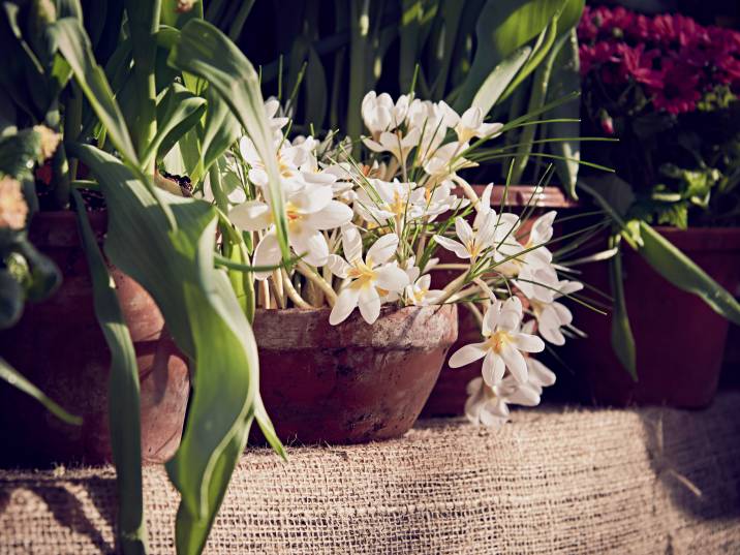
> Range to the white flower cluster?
It's roughly 96.3 cm from the lens.
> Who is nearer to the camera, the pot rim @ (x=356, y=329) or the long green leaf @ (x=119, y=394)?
The long green leaf is in front.
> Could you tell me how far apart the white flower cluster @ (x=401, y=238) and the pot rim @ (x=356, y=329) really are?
Around 8.0 cm.
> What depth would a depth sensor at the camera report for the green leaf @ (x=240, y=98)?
Somewhere near 77.7 cm.
